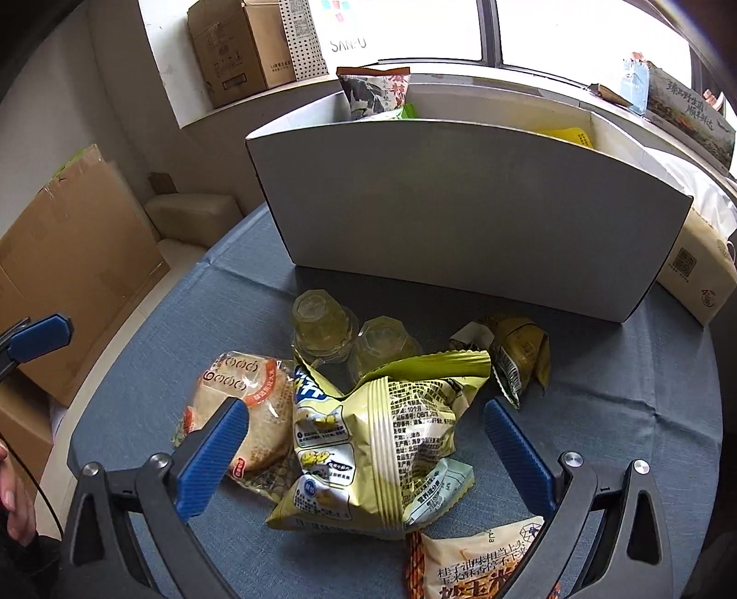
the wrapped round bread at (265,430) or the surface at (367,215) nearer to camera The wrapped round bread at (265,430).
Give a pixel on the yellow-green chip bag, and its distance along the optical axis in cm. (373,443), 8.7 cm
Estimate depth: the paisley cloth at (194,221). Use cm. Not in this picture.
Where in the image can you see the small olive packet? (511,355)
